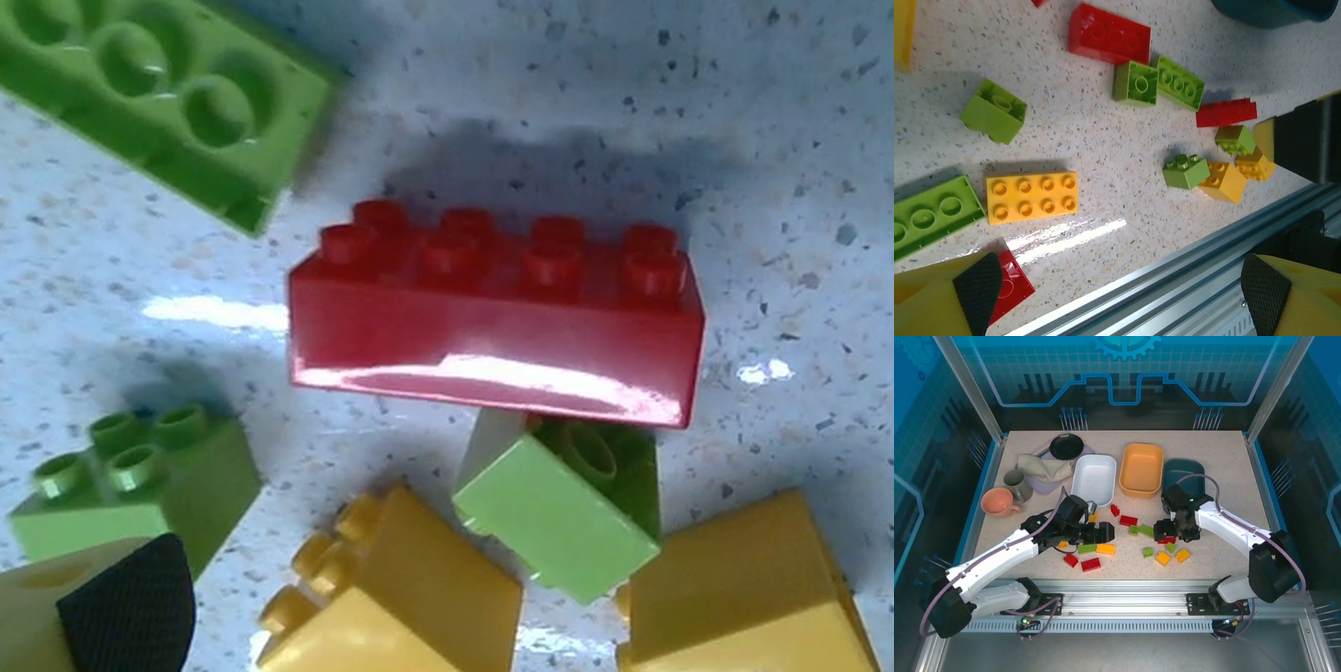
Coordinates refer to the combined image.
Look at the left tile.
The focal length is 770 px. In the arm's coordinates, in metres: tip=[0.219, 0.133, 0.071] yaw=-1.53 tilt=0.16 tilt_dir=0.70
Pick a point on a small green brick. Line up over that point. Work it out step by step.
Small green brick: at (558, 510)
Going straight down, the gripper lands at: (562, 444)
Gap right in the picture ≈ 0.000 m
Gap up in the picture ≈ -0.012 m
Picture right, in the arm's axes = (cos(yaw), sin(yaw)) = (cos(-1.53), sin(-1.53)) = (0.041, -0.999)
Picture up, in the arm's axes = (-sin(yaw), cos(yaw)) = (0.999, 0.041)
Move = gap right * picture right + gap up * picture up = 0.000 * (0.041, -0.999) + (-0.012) * (0.999, 0.041) = (-0.012, 0.000) m
Goal = tip + move = (0.219, 0.133) + (-0.012, 0.000) = (0.207, 0.133) m
Distance to move = sqrt((-0.012)^2 + 0.000^2) = 0.012 m
Lined up to begin with (within 0.02 m)? 0.012 < 0.02, so yes
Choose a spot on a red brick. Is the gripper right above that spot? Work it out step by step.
Red brick: at (501, 311)
Going straight down, the gripper lands at: (562, 444)
Gap right in the picture ≈ -0.009 m
Gap up in the picture ≈ 0.023 m
Picture right, in the arm's axes = (cos(yaw), sin(yaw)) = (cos(-1.53), sin(-1.53)) = (0.041, -0.999)
Picture up, in the arm's axes = (-sin(yaw), cos(yaw)) = (0.999, 0.041)
Move = gap right * picture right + gap up * picture up = -0.009 * (0.041, -0.999) + 0.023 * (0.999, 0.041) = (0.023, 0.010) m
Goal = tip + move = (0.219, 0.133) + (0.023, 0.010) = (0.242, 0.143) m
Distance to move = sqrt(0.023^2 + 0.010^2) = 0.025 m
Lined up (within 0.02 m)? 0.025 >= 0.02, so no
